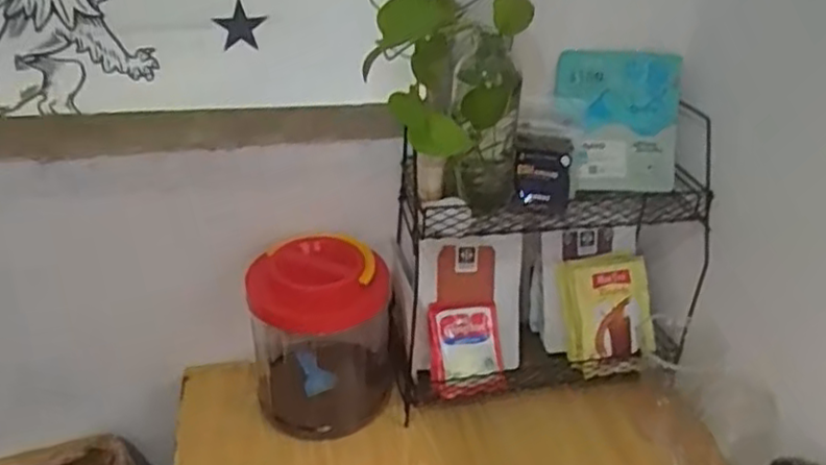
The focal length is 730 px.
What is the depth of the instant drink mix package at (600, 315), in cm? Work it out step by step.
Edge pixels: (599, 255), (614, 373)
True size ≈ 13.5 cm
Size in pixels = √((614 - 599)² + (373 - 255)²) = 119 px
Depth = focal length · true size / size in pixels = 730 · 13.5 / 119 = 82.8 cm
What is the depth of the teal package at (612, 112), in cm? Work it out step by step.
Edge pixels: (618, 50), (618, 190)
True size ≈ 14.9 cm
Size in pixels = 190 - 50 = 140 px
Depth = focal length · true size / size in pixels = 730 · 14.9 / 140 = 77.7 cm
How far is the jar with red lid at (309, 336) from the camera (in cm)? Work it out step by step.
Edge pixels: (317, 234), (317, 439)
True size ≈ 21.3 cm
Size in pixels = 439 - 234 = 205 px
Depth = focal length · true size / size in pixels = 730 · 21.3 / 205 = 75.8 cm
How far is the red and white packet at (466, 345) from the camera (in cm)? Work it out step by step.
Edge pixels: (465, 304), (465, 395)
True size ≈ 9.7 cm
Size in pixels = 395 - 304 = 91 px
Depth = focal length · true size / size in pixels = 730 · 9.7 / 91 = 77.8 cm
